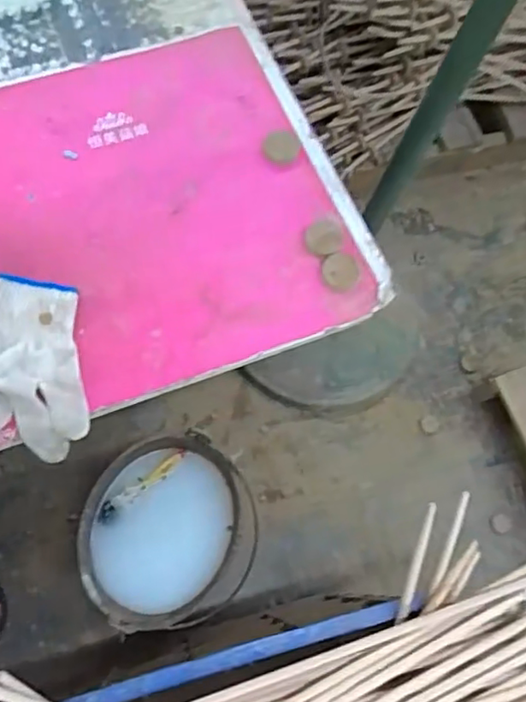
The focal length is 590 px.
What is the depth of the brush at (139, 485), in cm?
95.4
